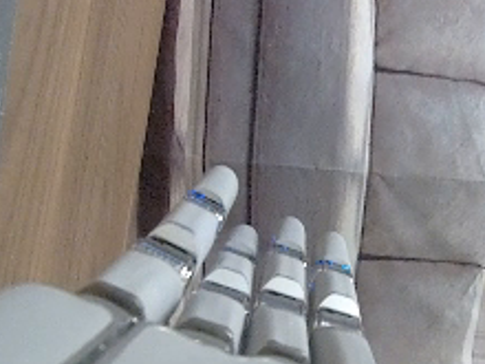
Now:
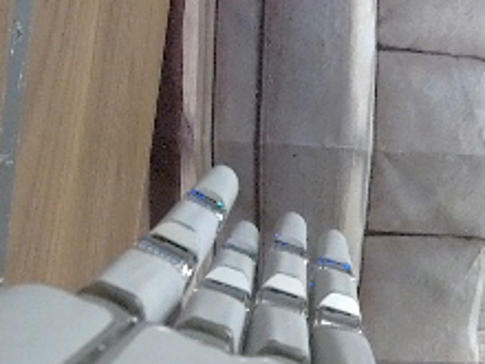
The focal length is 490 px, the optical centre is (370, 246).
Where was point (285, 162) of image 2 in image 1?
[277, 183]
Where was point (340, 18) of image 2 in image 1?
[338, 38]
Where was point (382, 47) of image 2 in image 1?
[380, 68]
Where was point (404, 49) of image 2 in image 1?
[402, 71]
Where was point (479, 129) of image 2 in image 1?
[477, 154]
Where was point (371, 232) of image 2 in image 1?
[365, 256]
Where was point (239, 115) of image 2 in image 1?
[232, 135]
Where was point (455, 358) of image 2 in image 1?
out of view
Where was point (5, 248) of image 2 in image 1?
out of view
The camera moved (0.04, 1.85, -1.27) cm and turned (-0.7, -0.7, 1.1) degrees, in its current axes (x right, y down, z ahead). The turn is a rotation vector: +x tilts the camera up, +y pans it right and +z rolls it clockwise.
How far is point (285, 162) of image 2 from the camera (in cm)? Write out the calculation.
Match in image 1: (277, 183)
Lens distortion: small, but non-square pixels can throw off triangulation
Depth by eye: about 53.5 cm
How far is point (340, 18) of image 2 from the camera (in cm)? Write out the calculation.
Match in image 1: (338, 38)
Lens distortion: small, but non-square pixels can throw off triangulation
Depth by eye: about 52.8 cm
